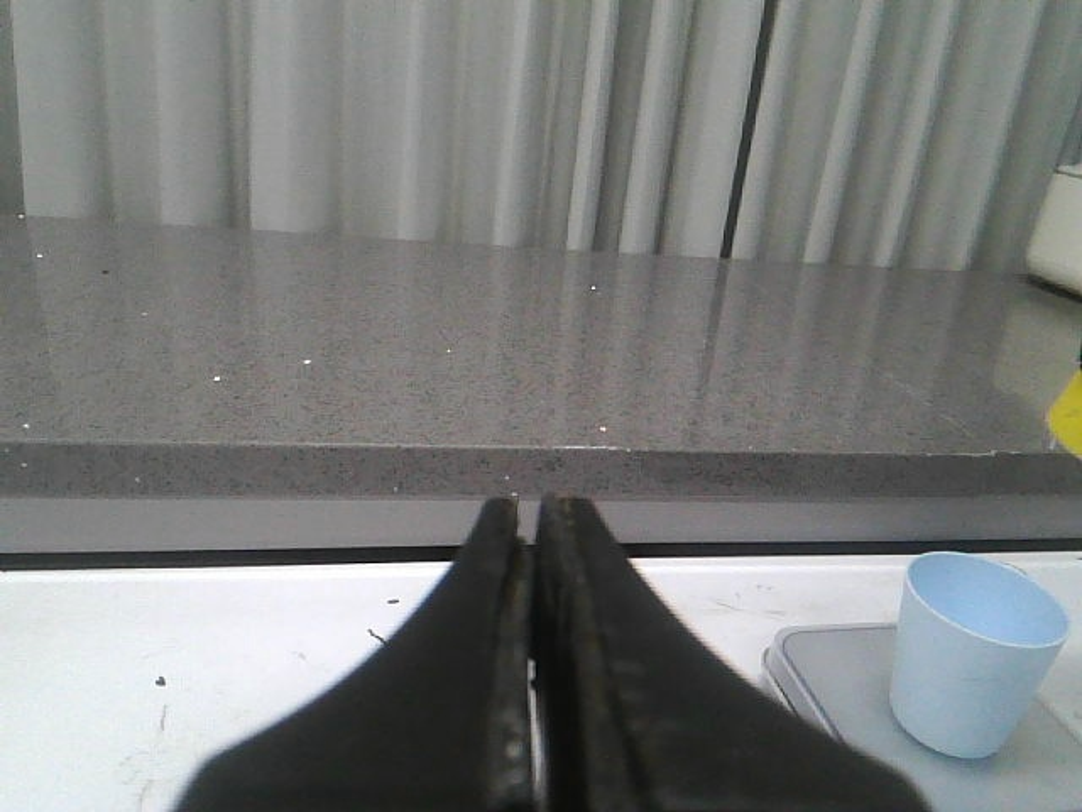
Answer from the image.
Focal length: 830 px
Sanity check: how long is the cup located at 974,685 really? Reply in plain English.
10.2 cm end to end.
